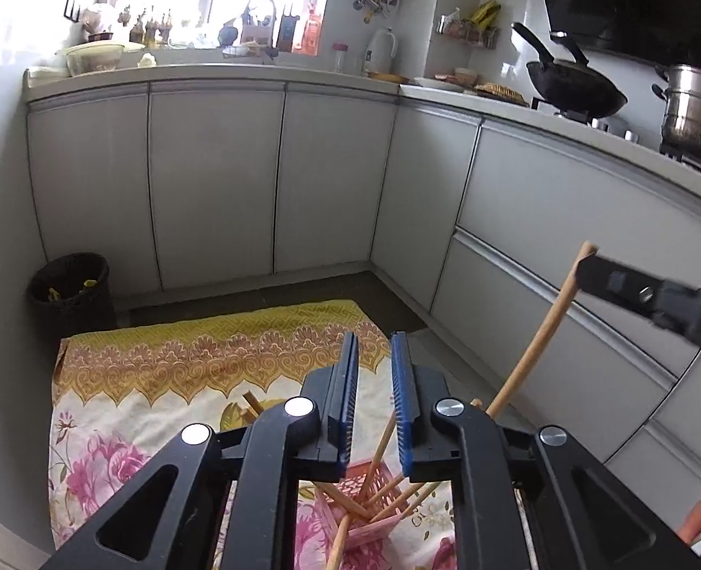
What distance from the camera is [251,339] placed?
1.864 ft

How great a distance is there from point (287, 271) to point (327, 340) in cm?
65.4

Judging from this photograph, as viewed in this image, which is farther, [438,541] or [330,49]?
[330,49]

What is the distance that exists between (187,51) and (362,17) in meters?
0.831

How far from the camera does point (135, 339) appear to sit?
0.502m

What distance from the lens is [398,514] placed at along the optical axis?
0.261m

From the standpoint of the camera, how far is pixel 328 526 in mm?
278

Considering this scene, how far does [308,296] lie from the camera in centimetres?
123.0

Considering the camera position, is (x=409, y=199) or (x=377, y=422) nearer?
(x=377, y=422)

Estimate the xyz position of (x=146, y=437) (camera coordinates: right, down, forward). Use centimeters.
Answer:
(-28.4, 21.2, 36.5)

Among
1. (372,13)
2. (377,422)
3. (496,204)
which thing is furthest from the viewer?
(372,13)

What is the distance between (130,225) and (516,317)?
1108 millimetres

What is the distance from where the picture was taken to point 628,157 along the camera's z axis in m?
0.437

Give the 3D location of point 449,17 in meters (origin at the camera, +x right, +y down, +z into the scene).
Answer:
(0.400, -1.133, 1.046)

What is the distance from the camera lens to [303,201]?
1085 mm

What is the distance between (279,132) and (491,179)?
2.034 feet

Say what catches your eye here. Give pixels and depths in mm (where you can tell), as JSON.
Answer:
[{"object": "pink slotted holder", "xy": [372, 507], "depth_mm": 291}, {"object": "floral cloth", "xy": [106, 422]}, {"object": "black wok", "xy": [576, 88], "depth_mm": 627}, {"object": "dark waste bin", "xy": [70, 292]}]

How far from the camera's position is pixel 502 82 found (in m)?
1.170
